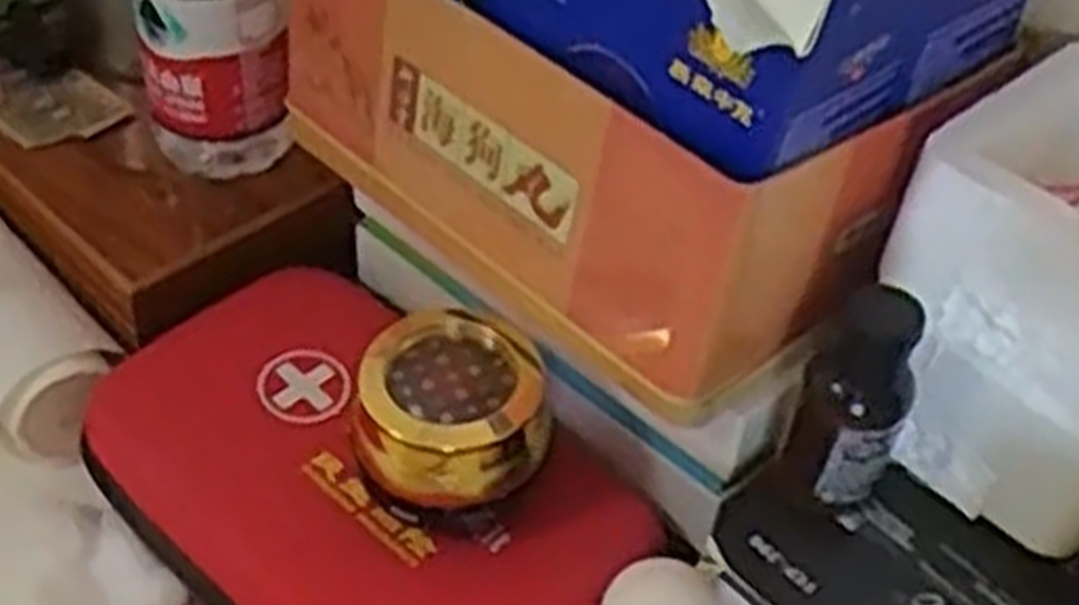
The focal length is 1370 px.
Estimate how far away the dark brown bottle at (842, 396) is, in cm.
40.2
